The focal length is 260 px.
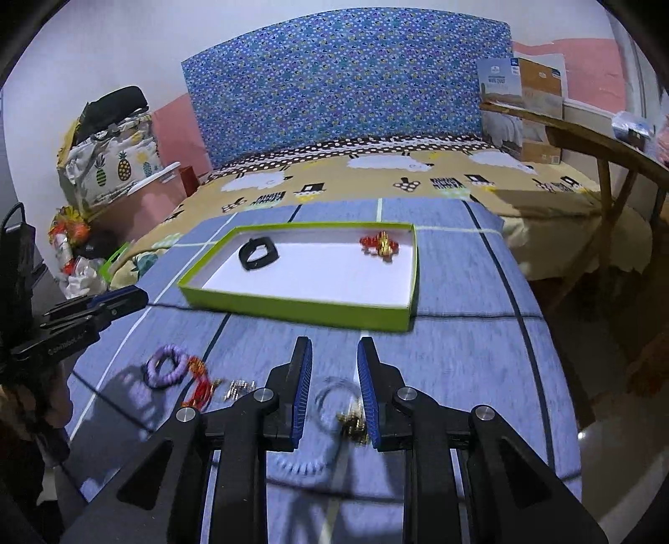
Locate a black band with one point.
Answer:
[257, 252]

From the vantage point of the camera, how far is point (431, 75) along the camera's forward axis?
0.975 meters

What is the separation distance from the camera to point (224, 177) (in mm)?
1176

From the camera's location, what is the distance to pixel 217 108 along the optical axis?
1176mm

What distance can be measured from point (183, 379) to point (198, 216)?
706 mm

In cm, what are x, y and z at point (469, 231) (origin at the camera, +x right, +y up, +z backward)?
(20.1, 7.3, -33.4)

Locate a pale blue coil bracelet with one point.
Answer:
(297, 464)

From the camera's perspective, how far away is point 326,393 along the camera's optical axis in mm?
190

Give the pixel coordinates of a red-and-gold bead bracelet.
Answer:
(377, 246)

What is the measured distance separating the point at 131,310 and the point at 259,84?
1.474m

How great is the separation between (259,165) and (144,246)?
2.420 ft

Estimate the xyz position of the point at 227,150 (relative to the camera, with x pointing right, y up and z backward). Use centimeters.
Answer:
(-65.4, 81.0, -135.6)

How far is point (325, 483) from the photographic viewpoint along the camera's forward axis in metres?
0.132

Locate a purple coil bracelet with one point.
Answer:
[168, 364]

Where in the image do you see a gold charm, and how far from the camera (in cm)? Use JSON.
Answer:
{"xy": [355, 424], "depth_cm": 15.5}

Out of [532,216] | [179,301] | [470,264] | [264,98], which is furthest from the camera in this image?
[264,98]

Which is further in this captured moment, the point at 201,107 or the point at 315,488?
the point at 201,107

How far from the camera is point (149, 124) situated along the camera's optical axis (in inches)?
33.15

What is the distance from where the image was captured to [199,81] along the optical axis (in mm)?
1053

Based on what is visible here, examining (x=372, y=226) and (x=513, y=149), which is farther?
(x=513, y=149)

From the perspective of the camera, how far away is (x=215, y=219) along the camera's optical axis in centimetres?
53.6

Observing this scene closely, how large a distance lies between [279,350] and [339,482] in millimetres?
132

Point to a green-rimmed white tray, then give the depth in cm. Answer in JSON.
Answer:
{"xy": [302, 310], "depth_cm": 24.0}
